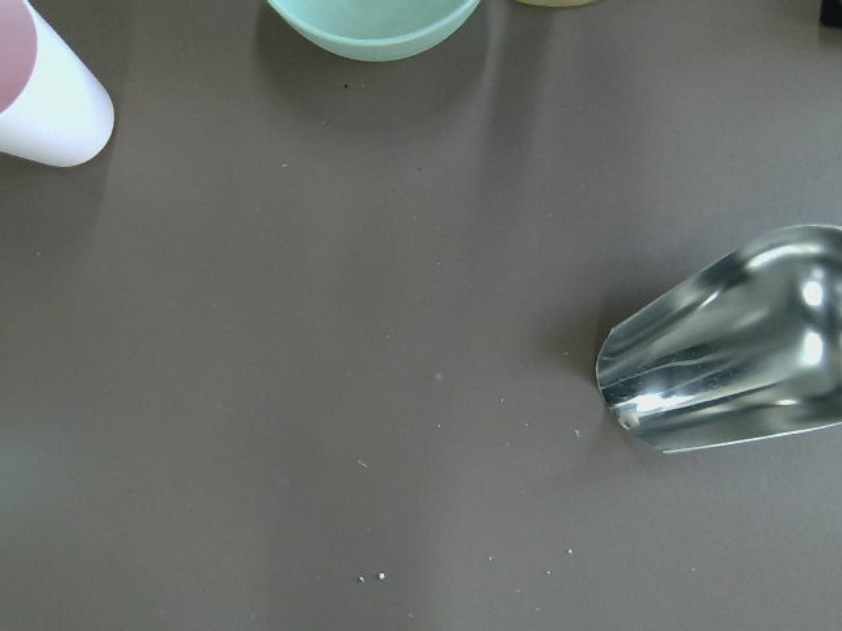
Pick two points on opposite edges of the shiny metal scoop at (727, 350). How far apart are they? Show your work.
Actual size ≈ 9.0 cm
Opposite edges: (713, 266), (742, 440)
Size in the image = √((742 - 713)² + (440 - 266)²) = 176 px
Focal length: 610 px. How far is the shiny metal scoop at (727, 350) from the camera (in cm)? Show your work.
Distance from the camera = focal length · actual size / size in the image = 610 · 9.0 / 176 = 31.2 cm
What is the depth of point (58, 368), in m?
0.35
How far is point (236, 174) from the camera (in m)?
0.35
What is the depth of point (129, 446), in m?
0.34
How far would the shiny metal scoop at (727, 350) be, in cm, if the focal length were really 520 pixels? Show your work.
Distance from the camera = focal length · actual size / size in the image = 520 · 9.0 / 176 = 26.6 cm
